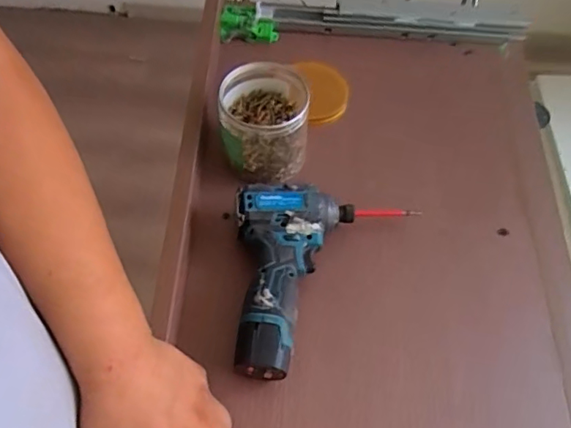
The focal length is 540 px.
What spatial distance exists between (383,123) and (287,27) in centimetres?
21.3

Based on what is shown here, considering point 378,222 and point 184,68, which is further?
point 184,68

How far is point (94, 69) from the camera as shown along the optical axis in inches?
85.72

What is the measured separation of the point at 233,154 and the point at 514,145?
42.3 centimetres

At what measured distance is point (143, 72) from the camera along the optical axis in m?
2.193

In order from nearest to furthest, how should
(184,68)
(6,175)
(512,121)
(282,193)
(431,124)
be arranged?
(6,175), (282,193), (512,121), (431,124), (184,68)

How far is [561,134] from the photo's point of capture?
66.51 inches

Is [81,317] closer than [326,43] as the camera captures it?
Yes

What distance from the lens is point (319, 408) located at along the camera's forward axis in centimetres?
56.2

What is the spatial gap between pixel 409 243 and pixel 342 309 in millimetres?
110

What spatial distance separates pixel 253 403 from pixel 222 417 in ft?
0.208

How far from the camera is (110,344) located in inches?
15.51

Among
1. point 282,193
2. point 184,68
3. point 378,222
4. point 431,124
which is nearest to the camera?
point 282,193

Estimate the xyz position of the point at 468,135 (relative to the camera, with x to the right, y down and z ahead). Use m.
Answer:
(0.286, -0.121, 0.850)

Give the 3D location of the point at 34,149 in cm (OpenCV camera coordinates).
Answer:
(-17.1, -4.3, 38.0)

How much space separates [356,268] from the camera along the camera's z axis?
2.079 feet

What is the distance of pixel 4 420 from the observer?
316 millimetres

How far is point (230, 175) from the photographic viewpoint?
66.0 centimetres

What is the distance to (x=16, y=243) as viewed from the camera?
37.1 cm

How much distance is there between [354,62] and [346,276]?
0.377 meters

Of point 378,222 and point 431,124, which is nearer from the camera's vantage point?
point 378,222

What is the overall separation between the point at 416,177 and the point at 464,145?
0.096 metres

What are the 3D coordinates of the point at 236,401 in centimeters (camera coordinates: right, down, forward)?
(-4.7, 18.2, 51.5)
